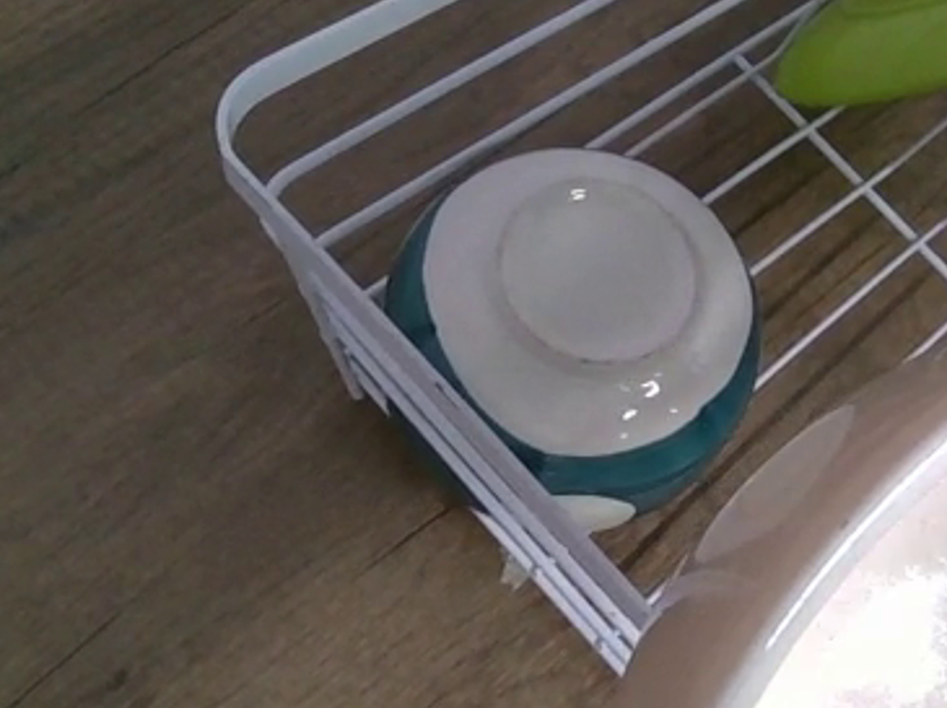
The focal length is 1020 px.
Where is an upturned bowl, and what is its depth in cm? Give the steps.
Location: (582, 333)
Opposite edges: (470, 177), (719, 448)
Size in pixels = √((719 - 470)² + (448 - 177)²) = 368 px
True size ≈ 10.3 cm
Distance from the camera = focal length × true size / size in pixels = 1020 × 10.3 / 368 = 28.5 cm
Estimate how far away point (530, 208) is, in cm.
27.2
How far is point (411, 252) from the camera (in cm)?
27.8
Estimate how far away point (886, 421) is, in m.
0.077
